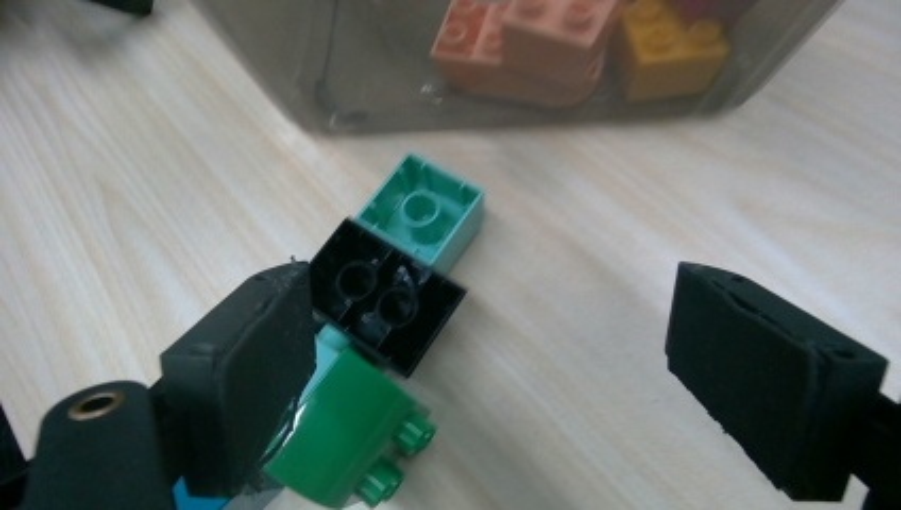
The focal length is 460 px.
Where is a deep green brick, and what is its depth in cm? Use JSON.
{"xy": [347, 436], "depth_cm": 10.9}
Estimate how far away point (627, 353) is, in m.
0.15
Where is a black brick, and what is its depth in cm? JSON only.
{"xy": [385, 304], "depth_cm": 14.4}
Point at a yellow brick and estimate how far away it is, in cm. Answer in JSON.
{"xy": [666, 41], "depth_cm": 15.7}
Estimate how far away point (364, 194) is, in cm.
18.5
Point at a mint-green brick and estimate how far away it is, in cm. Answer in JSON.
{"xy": [421, 215], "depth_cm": 16.1}
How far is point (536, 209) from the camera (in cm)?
17.6
